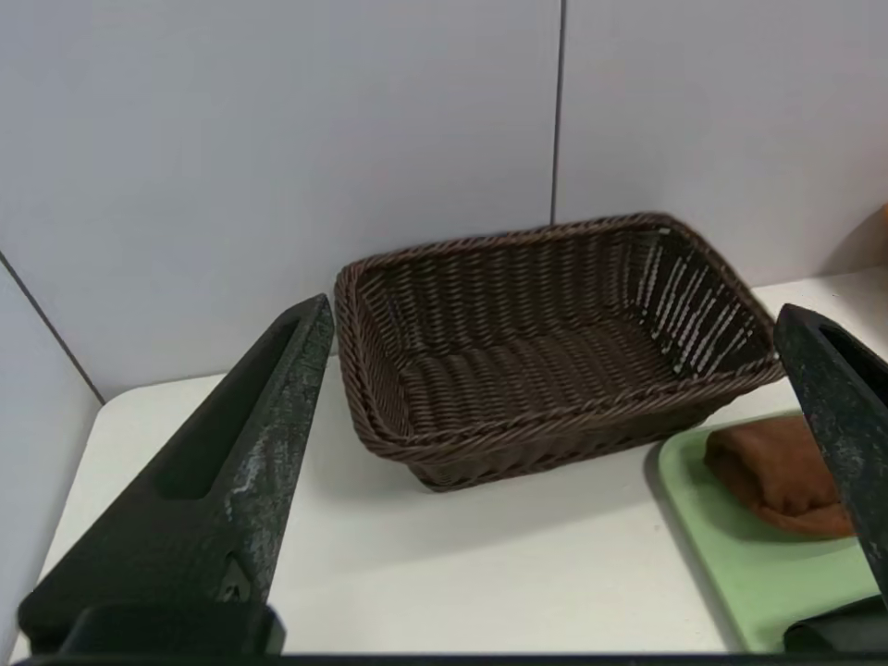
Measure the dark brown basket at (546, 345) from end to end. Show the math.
True span ≈ 29.3 cm
Edges: (345, 387), (754, 299)
Span in the image = √((754 − 345)² + (387 − 299)²) = 418 px
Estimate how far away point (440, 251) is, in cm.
47.5
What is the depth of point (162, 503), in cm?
7.1
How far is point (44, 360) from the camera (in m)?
0.438
